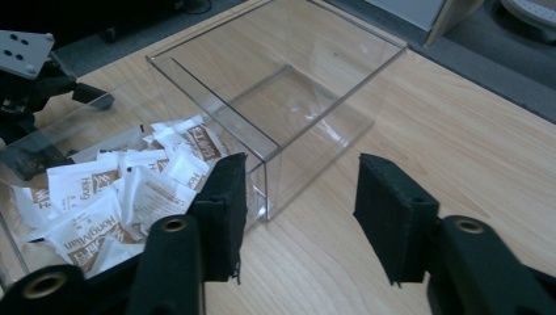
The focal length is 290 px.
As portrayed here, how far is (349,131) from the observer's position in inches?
12.37

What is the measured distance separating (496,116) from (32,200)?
1.696 ft

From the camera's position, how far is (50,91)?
0.304m

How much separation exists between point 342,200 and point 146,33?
1601 millimetres

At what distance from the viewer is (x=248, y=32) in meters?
0.324

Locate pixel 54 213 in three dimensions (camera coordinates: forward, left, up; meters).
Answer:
(0.215, 0.170, -0.042)

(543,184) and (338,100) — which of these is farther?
(543,184)

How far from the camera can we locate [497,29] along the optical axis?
155.3 centimetres

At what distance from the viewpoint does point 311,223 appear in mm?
286

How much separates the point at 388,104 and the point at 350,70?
0.256 feet

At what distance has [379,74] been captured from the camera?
0.835 ft

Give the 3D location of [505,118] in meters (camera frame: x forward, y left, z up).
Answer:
(0.372, -0.302, 0.052)

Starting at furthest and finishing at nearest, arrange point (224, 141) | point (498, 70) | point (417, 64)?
point (498, 70) > point (417, 64) > point (224, 141)

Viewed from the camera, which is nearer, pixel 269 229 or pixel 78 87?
pixel 269 229

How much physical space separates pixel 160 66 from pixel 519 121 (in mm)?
440

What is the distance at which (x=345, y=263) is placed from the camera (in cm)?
26.5

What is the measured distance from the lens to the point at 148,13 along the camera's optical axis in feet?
5.057
